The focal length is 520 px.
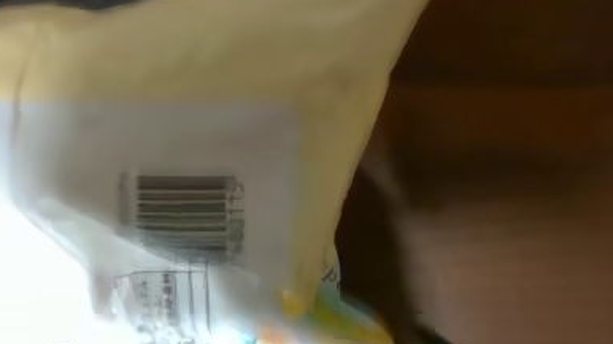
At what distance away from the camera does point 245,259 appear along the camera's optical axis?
9.7 centimetres

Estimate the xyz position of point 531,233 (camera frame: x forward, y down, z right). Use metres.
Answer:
(0.128, 0.015, 0.051)

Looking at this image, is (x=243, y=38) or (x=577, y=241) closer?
(x=243, y=38)

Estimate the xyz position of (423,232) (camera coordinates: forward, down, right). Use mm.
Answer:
(127, 14, 27)

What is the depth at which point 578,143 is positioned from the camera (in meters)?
0.123

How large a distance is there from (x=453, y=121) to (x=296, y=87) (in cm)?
4.3

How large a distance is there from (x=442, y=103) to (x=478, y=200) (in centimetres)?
2.4

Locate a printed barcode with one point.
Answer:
(181, 210)

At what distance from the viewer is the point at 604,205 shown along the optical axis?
0.127m

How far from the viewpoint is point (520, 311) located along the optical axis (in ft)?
0.436

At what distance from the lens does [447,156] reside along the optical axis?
123 mm

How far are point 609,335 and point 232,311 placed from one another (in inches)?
3.75

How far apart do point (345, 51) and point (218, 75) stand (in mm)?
23

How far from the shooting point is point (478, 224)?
12.7cm

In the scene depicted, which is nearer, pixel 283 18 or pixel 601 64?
pixel 283 18

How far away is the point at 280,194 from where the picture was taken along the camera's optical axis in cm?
9.6

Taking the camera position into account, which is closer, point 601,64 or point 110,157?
point 110,157

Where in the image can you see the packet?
[89,225]

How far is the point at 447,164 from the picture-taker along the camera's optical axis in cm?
12.3
